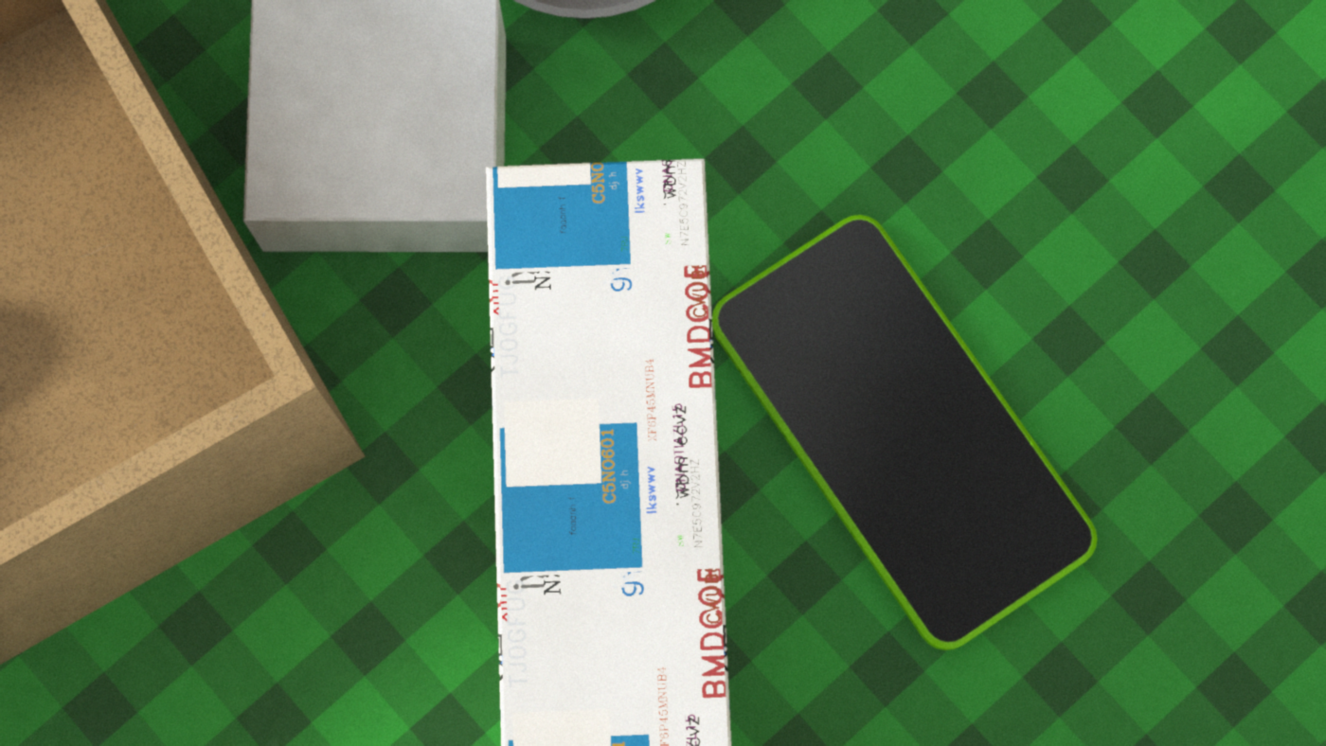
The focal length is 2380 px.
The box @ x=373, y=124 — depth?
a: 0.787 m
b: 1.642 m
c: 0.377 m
a: 0.787 m
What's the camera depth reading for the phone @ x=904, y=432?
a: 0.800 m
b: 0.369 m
a: 0.800 m
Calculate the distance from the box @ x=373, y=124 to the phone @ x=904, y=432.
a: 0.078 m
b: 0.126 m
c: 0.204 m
c: 0.204 m
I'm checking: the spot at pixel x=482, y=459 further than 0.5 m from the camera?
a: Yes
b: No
a: Yes
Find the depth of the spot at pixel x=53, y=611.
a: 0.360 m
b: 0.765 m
b: 0.765 m
